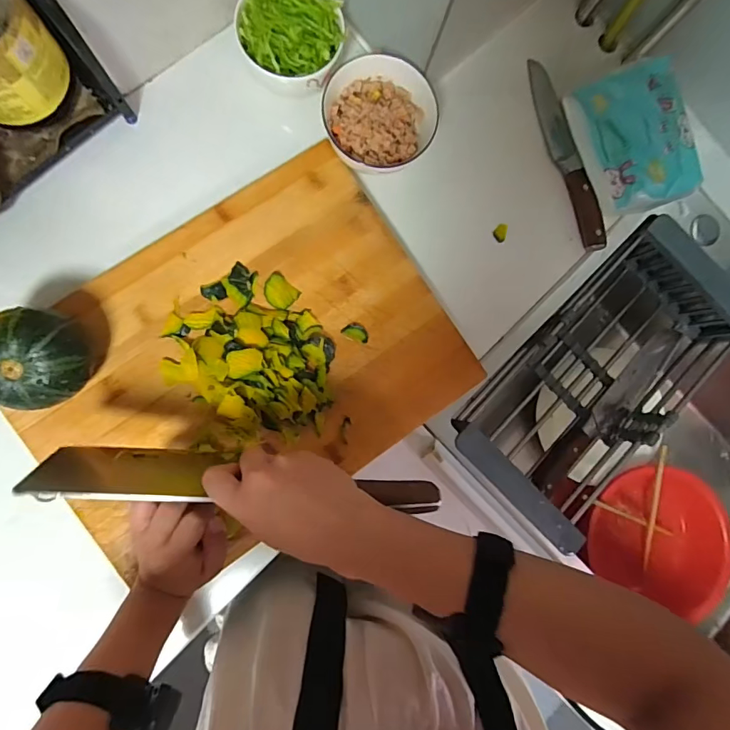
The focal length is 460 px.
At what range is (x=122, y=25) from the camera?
38.8 centimetres

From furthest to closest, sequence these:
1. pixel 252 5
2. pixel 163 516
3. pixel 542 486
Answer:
pixel 542 486 > pixel 252 5 > pixel 163 516

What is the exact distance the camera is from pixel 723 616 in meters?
0.73

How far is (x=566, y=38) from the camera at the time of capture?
0.53 m

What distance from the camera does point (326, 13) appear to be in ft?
1.46

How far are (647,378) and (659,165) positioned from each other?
284 millimetres

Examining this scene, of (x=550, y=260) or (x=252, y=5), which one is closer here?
(x=252, y=5)

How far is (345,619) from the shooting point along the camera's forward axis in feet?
1.38

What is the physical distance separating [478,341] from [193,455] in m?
0.33

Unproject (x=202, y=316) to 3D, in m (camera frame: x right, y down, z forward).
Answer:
(-0.163, -0.049, 0.457)

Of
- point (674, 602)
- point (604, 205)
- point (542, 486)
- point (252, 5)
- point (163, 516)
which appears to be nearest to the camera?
point (163, 516)

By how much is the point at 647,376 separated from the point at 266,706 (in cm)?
59.0

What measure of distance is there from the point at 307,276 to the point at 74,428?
270 mm

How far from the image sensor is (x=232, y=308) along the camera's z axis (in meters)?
0.46

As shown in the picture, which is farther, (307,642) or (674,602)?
(674,602)

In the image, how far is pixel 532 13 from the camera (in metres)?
0.53

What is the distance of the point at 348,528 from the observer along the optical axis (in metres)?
0.32

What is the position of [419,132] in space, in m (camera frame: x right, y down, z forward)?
(0.057, -0.244, 0.480)

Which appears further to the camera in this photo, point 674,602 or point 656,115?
point 674,602

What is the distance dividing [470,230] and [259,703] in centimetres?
50.6

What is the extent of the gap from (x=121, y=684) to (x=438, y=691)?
234 mm

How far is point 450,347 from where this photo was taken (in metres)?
0.49

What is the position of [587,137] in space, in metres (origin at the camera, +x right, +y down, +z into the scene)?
(0.249, -0.254, 0.510)
